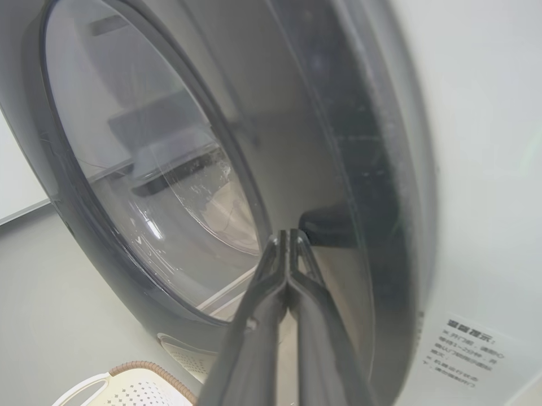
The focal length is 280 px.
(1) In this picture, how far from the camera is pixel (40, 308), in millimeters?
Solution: 695 mm
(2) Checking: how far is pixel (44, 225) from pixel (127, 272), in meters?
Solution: 0.846 m
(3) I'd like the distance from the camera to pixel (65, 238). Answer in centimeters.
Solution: 90.2 cm
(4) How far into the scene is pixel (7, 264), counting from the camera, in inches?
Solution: 32.1 in
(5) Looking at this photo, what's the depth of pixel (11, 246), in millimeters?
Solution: 878 mm
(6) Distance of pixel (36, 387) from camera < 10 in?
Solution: Nope
